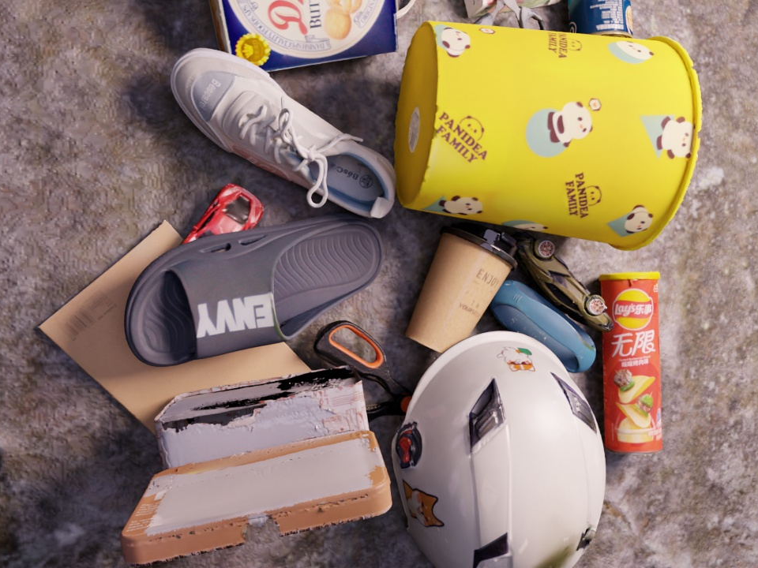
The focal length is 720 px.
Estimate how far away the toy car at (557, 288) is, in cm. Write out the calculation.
Opposite edges: (515, 233), (605, 331)
True size across the view ≈ 15.2 cm
Size in the image = √((605 - 515)² + (331 - 233)²) = 133 px
Distance from the camera = focal length × true size / size in the image = 720 × 15.2 / 133 = 82.3 cm
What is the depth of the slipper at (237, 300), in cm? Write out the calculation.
Opposite edges: (125, 314), (382, 259)
True size across the view ≈ 24.9 cm
Size in the image = √((382 - 125)² + (314 - 259)²) = 263 px
Distance from the camera = focal length × true size / size in the image = 720 × 24.9 / 263 = 68.2 cm
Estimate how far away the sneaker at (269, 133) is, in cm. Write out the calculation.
Opposite edges: (176, 61), (389, 211)
True size across the view ≈ 25.2 cm
Size in the image = √((389 - 176)² + (211 - 61)²) = 261 px
Distance from the camera = focal length × true size / size in the image = 720 × 25.2 / 261 = 69.5 cm
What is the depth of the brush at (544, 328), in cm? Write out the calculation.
Opposite edges: (496, 292), (594, 360)
True size across the view ≈ 13.4 cm
Size in the image = √((594 - 496)² + (360 - 292)²) = 119 px
Distance from the camera = focal length × true size / size in the image = 720 × 13.4 / 119 = 81.1 cm
